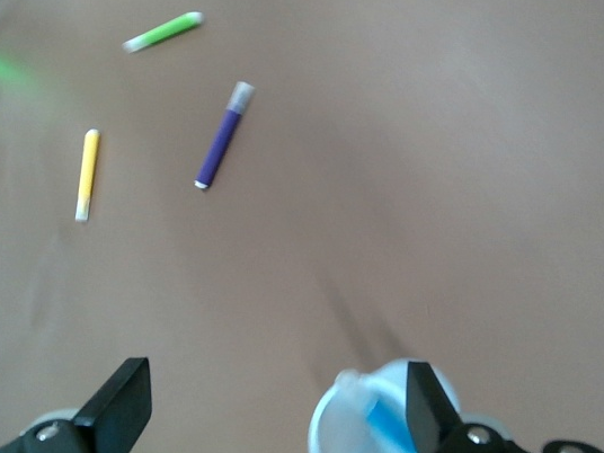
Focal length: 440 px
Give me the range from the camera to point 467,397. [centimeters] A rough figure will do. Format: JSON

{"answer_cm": 35}

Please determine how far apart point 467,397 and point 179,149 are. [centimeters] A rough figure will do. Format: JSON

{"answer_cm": 42}

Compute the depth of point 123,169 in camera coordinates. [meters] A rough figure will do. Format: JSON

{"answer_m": 0.60}

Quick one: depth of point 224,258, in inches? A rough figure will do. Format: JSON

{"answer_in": 19}

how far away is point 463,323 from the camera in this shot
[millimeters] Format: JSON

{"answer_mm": 356}

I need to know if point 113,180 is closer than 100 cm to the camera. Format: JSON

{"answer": true}

